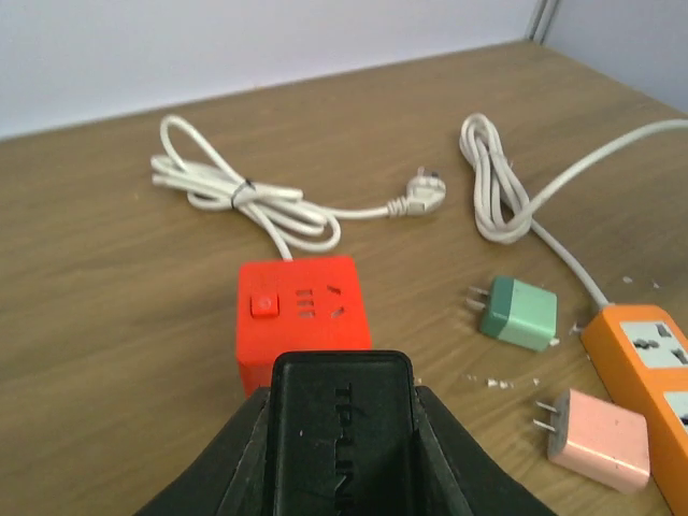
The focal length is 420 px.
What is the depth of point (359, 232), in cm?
36.4
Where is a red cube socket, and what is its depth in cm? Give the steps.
Position in the image: (299, 305)
Opposite edges: (236, 332), (363, 305)
Size in pixels = √((363 − 236)² + (332 − 305)²) = 130 px
Actual size ≈ 5.9 cm
Depth = focal length × actual size / size in pixels = 420 × 5.9 / 130 = 19.1 cm
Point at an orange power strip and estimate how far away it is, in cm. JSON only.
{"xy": [636, 346], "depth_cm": 26.4}
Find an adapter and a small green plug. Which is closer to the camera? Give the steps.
Adapter: pixel (598, 438), depth ≈ 22.7 cm
Small green plug: pixel (519, 317), depth ≈ 28.0 cm
Compare the depths: 22.7 < 28.0
Answer: adapter
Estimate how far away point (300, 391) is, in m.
0.073
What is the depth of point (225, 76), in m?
0.522
